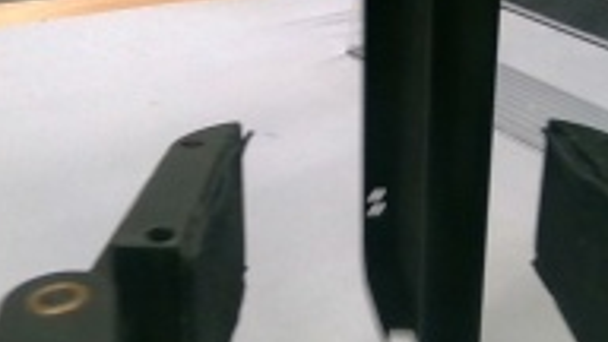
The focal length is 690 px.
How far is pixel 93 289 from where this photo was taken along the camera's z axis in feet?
0.229

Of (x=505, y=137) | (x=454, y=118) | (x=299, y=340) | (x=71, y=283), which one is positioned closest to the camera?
(x=71, y=283)

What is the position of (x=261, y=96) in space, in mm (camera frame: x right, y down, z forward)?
(-24, -44, 400)

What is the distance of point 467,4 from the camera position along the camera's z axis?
0.096 m

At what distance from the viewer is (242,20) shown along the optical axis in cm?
50.6

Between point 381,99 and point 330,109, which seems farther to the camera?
point 330,109

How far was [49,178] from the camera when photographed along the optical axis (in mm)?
305

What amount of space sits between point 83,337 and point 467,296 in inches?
2.57

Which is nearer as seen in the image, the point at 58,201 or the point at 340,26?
the point at 58,201

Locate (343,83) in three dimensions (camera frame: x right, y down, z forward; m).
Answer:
(0.025, -0.055, 0.429)

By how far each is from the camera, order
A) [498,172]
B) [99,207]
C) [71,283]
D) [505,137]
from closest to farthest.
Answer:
[71,283], [99,207], [498,172], [505,137]

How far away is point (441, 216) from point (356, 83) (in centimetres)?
33.3

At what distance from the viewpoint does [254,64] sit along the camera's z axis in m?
0.438

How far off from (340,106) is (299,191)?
0.097m

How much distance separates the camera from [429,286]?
109mm

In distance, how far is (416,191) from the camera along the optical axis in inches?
4.36

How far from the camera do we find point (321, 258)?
28.1 cm

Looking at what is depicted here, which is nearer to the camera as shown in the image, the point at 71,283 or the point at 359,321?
the point at 71,283

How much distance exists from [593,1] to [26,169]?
1.097 ft

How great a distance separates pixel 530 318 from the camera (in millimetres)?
265

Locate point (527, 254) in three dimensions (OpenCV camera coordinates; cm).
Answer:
(9.8, 3.6, 29.9)

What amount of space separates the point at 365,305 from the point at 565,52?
19.0cm

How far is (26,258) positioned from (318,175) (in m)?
0.136
